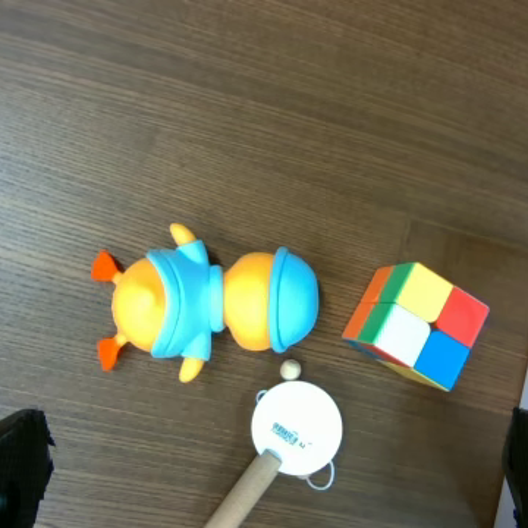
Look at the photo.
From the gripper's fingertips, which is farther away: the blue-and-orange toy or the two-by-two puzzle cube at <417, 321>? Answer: The two-by-two puzzle cube.
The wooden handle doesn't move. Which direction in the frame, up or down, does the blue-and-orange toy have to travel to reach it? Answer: Down.
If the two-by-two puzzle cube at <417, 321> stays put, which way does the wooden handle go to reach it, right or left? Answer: Right.
